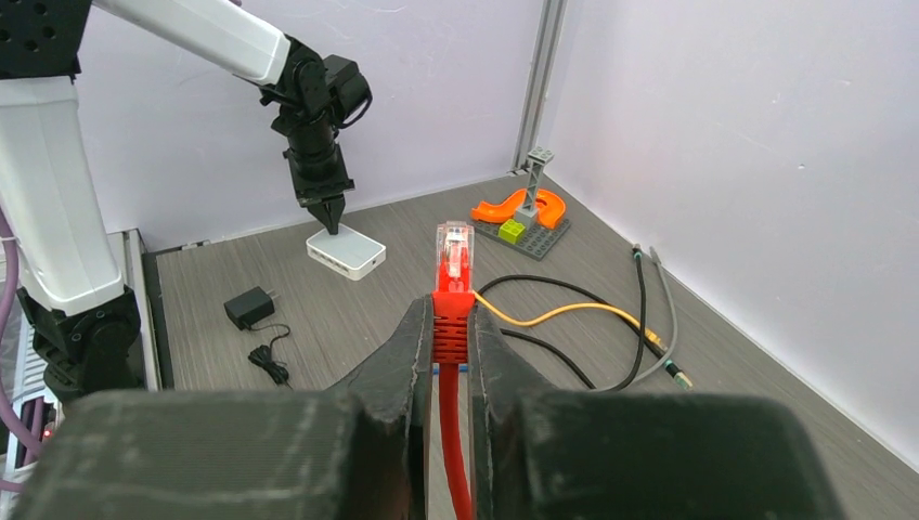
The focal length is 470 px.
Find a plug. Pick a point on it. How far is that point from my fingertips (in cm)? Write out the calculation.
Where the fingertips would meet: at (452, 314), depth: about 14.9 cm
Plug: at (250, 308), depth: about 58.3 cm
Forward = object depth - fingertip depth = 58.3 - 14.9 = 43.4 cm
Right of the fingertips: about -26.1 cm
Down from the fingertips: about 4.1 cm
Straight-line distance = sqrt(forward^2 + right^2 + down^2) = sqrt(43.4^2 + (-26.1)^2 + 4.1^2) = 50.8 cm
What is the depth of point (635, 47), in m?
0.728
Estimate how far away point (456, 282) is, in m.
0.144
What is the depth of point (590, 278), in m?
0.730
